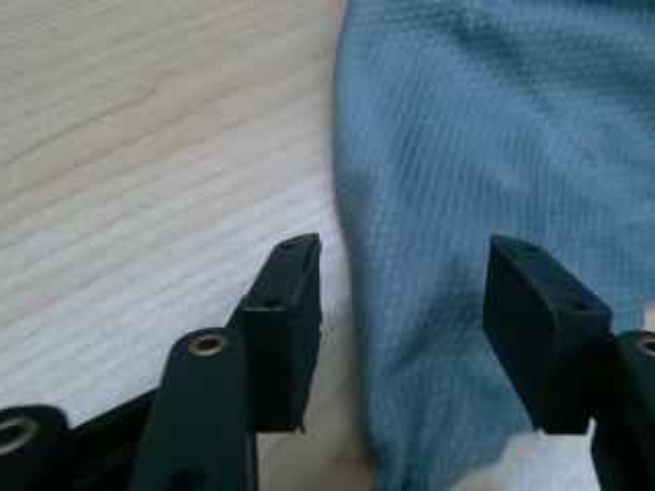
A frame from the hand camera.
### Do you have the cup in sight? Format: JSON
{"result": false}

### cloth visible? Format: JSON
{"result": true}

